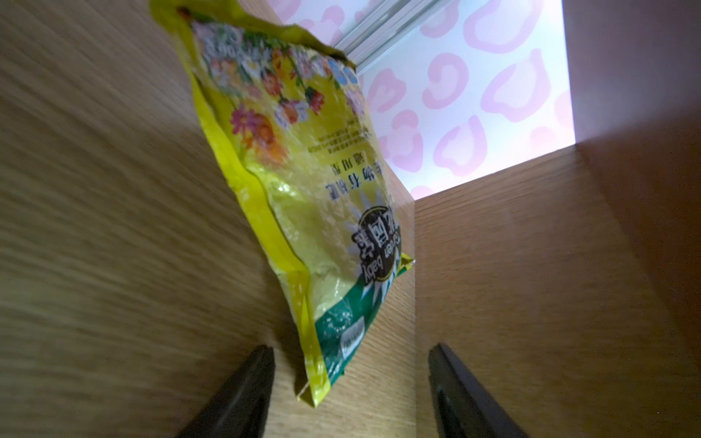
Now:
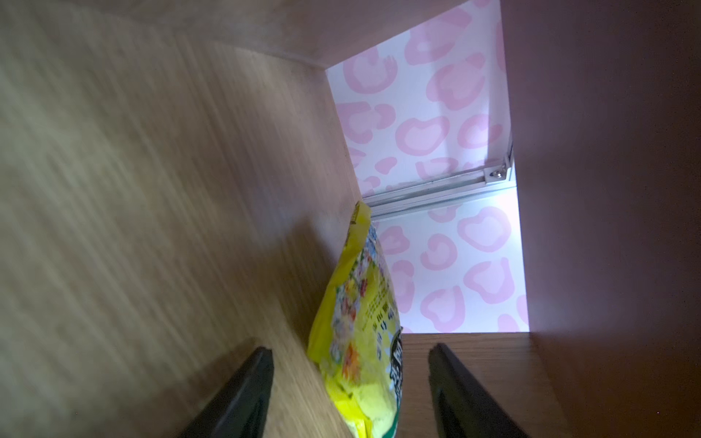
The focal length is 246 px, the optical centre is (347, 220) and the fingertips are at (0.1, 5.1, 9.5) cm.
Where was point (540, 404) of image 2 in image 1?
[589, 228]
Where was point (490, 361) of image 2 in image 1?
[522, 197]
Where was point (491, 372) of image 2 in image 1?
[524, 210]
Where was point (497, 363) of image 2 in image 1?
[532, 197]
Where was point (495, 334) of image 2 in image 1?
[527, 163]
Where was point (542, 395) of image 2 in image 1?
[592, 217]
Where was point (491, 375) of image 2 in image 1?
[523, 213]
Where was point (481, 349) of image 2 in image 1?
[509, 187]
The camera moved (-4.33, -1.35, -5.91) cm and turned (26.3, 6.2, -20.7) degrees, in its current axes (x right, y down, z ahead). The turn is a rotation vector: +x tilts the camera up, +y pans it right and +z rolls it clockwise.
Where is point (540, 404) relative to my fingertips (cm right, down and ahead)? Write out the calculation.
In image 1: (589, 228)
Lens distortion: small, but non-square pixels can throw off triangulation
Depth by eye ≈ 20.7 cm
Right of the camera ≈ 16.3 cm
Down from the camera ≈ 14.5 cm
From the fingertips = (right, down, depth) - fingertips = (16.3, 14.5, 20.7) - (0.1, 5.1, 9.5) = (16.2, 9.4, 11.2) cm
Between the fingers? no
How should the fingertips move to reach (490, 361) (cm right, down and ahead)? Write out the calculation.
In image 1: (522, 197)
Lens distortion: small, but non-square pixels can throw off triangulation
Depth by eye ≈ 25.2 cm
Right of the camera ≈ 14.6 cm
Down from the camera ≈ 13.5 cm
From the fingertips = (right, down, depth) - fingertips = (14.6, 13.5, 25.2) - (0.1, 5.1, 9.5) = (14.5, 8.4, 15.7) cm
Between the fingers? no
